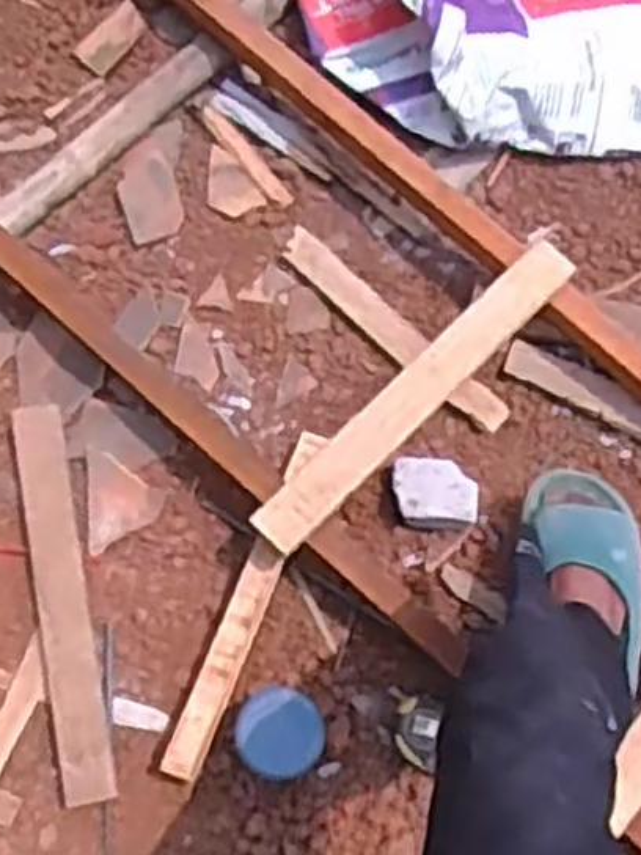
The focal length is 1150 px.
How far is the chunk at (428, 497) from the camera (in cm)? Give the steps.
Endpoints: (390, 490), (479, 490)
Physical span ≈ 10.6 cm
Apparent span = 479 - 390 = 89 px
Distance = focal length · physical span / apparent span = 1150 · 10.6 / 89 = 137.0 cm
